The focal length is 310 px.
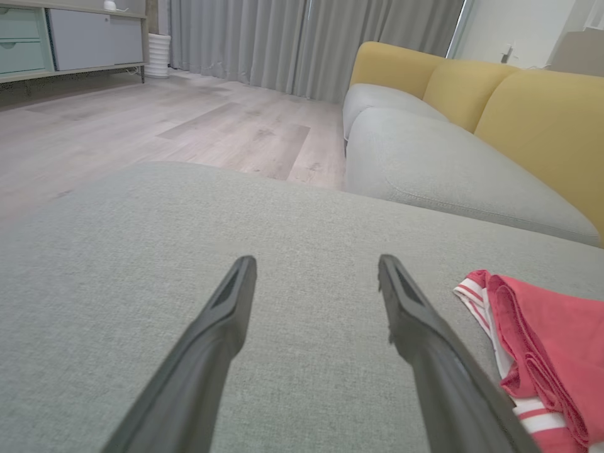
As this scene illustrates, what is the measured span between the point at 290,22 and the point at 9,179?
3.179 meters

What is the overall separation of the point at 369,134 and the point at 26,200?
3.751ft

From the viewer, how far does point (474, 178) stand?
0.725 m

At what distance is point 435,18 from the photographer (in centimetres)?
313.3

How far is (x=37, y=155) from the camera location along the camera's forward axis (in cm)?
124.3

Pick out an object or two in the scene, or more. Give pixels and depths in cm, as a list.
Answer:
- garment (579,352): 20.9 cm
- yellow backrest (592,126): 82.2 cm

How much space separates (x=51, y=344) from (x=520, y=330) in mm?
336

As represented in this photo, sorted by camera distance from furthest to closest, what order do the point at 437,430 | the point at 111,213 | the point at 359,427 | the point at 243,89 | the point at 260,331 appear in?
1. the point at 243,89
2. the point at 111,213
3. the point at 260,331
4. the point at 359,427
5. the point at 437,430

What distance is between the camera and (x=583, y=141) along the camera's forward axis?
0.839 metres

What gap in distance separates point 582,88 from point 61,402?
1.383 m

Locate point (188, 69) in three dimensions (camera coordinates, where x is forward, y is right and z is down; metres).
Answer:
(3.716, -1.336, -1.852)

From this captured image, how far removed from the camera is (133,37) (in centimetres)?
244.3

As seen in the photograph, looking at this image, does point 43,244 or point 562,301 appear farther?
point 43,244

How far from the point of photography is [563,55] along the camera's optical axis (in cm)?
145.4

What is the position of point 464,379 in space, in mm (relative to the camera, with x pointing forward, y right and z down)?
(59, 33, 31)

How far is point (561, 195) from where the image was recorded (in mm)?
869

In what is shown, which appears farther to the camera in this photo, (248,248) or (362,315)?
(248,248)

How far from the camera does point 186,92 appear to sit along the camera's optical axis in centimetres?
270.0
